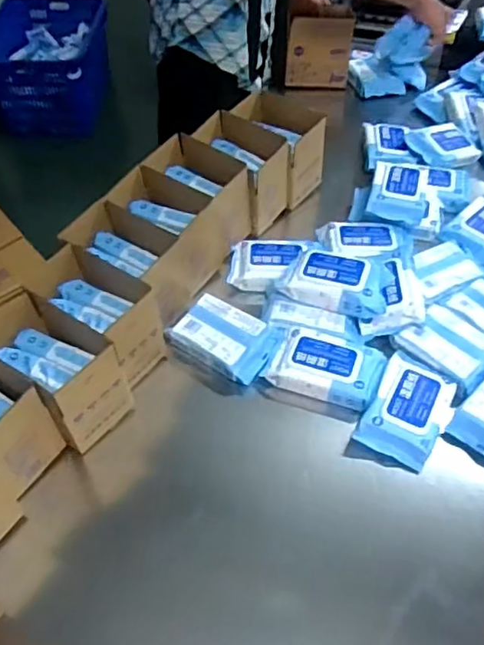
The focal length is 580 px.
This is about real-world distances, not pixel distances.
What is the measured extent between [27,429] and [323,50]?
1301 mm

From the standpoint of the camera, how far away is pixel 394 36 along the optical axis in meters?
1.501

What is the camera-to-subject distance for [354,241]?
1095 mm

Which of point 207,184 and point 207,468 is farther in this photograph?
point 207,184

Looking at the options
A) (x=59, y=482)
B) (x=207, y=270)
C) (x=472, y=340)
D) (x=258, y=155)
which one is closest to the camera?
(x=59, y=482)

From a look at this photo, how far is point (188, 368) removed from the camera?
0.942m

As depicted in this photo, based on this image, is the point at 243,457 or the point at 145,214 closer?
the point at 243,457

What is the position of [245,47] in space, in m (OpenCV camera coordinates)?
(0.007, -0.636, 1.403)

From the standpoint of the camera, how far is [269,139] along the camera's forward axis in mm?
1160

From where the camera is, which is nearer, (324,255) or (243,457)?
(243,457)

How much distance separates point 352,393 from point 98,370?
37.2 cm

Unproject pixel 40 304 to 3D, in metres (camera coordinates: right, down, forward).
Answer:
(-0.288, -0.025, 0.835)

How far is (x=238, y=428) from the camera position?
871 millimetres

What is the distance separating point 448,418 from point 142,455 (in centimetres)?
46.1

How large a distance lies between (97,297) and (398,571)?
561 millimetres

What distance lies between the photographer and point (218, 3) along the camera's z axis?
4.385 feet

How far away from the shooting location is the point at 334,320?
37.33 inches

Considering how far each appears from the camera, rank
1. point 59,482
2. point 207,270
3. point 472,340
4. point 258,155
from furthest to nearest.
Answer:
point 258,155 > point 207,270 > point 472,340 > point 59,482

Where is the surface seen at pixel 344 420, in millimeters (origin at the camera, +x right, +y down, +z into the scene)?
(150, 145, 847)

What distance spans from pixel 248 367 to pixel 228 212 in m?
0.288

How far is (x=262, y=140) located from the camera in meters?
1.160

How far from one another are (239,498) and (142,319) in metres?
0.286

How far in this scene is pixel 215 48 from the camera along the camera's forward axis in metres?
1.377
